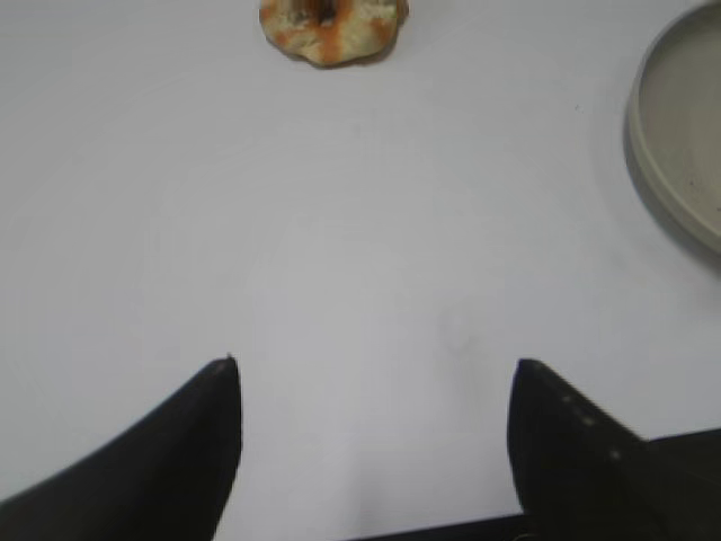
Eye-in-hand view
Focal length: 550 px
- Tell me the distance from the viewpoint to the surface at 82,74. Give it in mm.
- about 407 mm
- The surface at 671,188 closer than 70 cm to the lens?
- yes
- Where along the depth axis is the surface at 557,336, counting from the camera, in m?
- about 0.307 m
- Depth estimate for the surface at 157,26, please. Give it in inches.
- about 16.7 in
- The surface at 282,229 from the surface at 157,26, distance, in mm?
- about 206 mm
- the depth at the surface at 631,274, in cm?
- about 32.0 cm
